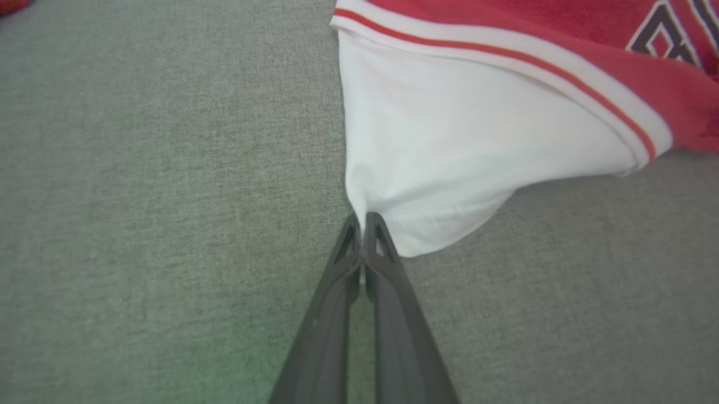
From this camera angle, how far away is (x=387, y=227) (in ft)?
0.340

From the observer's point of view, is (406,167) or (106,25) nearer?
(406,167)

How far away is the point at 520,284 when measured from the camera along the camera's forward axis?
0.343ft

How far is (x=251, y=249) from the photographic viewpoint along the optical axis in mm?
101

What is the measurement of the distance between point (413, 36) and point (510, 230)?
9.9 centimetres

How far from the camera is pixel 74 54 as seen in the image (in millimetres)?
129

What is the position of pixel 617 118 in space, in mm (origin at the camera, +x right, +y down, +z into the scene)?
(104, -39, 104)

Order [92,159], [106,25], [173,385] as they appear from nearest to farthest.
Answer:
[173,385] < [92,159] < [106,25]

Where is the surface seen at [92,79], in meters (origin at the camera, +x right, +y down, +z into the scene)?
(-0.127, -0.065, 0.123)

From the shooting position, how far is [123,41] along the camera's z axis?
0.133 m

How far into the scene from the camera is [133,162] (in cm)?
10.9

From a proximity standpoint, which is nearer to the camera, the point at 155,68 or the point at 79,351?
the point at 79,351

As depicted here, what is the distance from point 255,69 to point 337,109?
45mm

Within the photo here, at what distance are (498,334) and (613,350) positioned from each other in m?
0.049

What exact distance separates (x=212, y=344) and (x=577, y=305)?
0.137 meters

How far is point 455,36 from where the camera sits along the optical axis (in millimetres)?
122

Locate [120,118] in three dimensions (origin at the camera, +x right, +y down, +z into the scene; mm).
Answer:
(-105, -42, 115)

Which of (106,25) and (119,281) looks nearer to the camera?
(119,281)

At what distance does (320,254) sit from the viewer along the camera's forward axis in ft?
0.335

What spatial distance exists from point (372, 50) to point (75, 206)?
0.468 ft

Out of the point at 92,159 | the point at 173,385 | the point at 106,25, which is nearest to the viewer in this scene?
the point at 173,385

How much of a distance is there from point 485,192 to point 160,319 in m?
0.127

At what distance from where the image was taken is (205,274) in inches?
3.84
